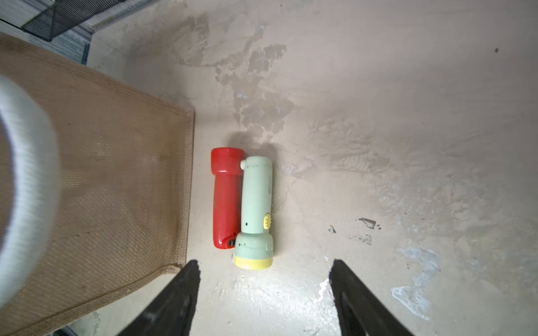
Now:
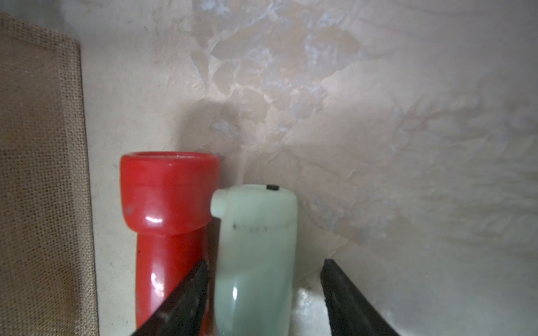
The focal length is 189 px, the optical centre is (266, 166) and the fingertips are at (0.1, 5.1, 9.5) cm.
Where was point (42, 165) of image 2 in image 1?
[175, 164]
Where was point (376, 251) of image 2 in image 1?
[306, 180]
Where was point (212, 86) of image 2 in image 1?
[241, 125]
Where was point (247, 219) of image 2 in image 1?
[252, 164]
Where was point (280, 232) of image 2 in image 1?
[262, 167]
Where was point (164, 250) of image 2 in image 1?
[225, 180]
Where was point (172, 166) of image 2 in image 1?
[229, 150]
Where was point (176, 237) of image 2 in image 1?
[229, 175]
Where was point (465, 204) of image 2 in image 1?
[334, 155]
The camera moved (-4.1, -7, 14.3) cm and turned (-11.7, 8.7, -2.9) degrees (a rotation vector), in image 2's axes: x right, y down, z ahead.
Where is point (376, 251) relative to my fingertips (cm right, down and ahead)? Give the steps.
Match in image 1: (306, 180)
Lens distortion: small
Without the rotation = (306, 180) rotated by (11.7, -8.7, 2.9) degrees = (277, 143)
Shift in y = 143 - 251 = -108 px
Pixels from centre = 143 - 166 = -23 px
Depth = (focal length * move down - pixels from centre * move ahead) / shift = (189 * (-7) - (-23) * 14.3) / (-108) = (-1323 - (-328.9)) / (-108) = -994.1 / (-108) = 9.2 cm
Right of the camera ~ 5.4 cm
Down from the camera ~ 3.9 cm
Offset = (right, down, depth) - fingertips = (5.4, 3.9, 9.2) - (0.1, 5.1, 9.5) = (5.3, -1.2, -0.3) cm
If I closed now, would that point be between the fingertips? no
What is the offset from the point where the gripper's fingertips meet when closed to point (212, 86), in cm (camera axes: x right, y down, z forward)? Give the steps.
Match in image 1: (241, 125)
Lens distortion: small
Without the rotation = (241, 125) rotated by (11.7, -8.7, 2.9) degrees = (211, 78)
Shift in y = 78 - 86 = -8 px, too small to triangulate
Depth by eye ~ 11.7 cm
Right of the camera ~ -3.3 cm
Down from the camera ~ -4.6 cm
Offset = (right, down, depth) - fingertips = (-3.3, -4.6, 11.7) - (0.1, 5.1, 9.5) = (-3.4, -9.7, 2.2) cm
If I closed now, would that point be between the fingertips? no
